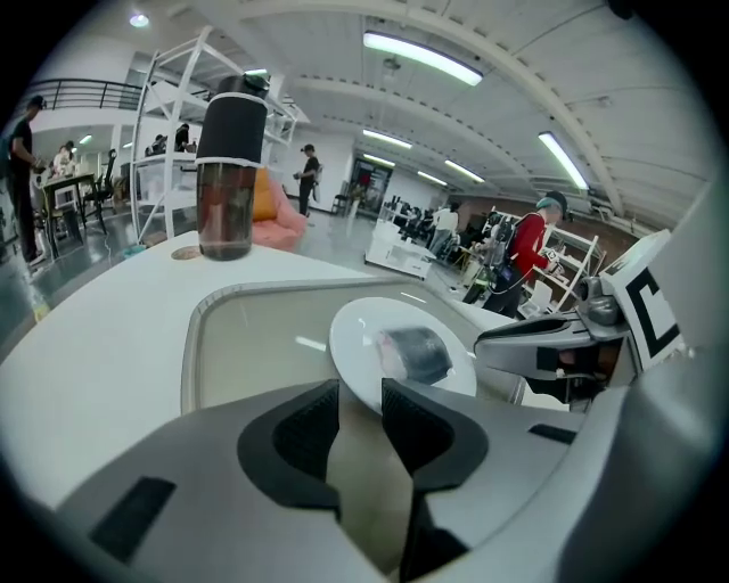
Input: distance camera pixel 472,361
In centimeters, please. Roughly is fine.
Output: roughly 16 cm
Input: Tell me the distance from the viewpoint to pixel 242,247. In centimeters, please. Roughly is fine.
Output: roughly 23 cm
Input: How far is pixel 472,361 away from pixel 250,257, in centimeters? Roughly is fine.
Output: roughly 33 cm
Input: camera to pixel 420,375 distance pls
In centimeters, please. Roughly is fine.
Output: roughly 12 cm
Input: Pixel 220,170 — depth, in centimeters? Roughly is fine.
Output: roughly 14 cm
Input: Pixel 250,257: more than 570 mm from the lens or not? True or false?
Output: false
